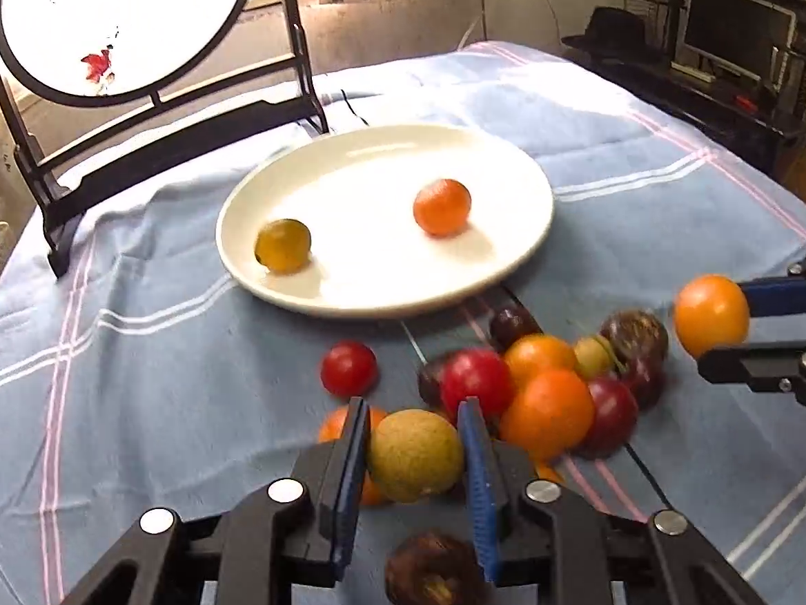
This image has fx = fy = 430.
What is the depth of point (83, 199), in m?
0.37
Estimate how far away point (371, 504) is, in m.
0.18
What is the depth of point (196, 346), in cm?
25.8
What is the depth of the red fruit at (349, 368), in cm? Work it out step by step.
Actual size ≈ 3.1 cm
Edge pixels: (320, 375), (376, 363)
Apparent size = sqrt((376 - 320)^2 + (375 - 363)^2) = 57 px
Depth = focal length * actual size / apparent size = 430 * 3.1 / 57 = 23.4 cm
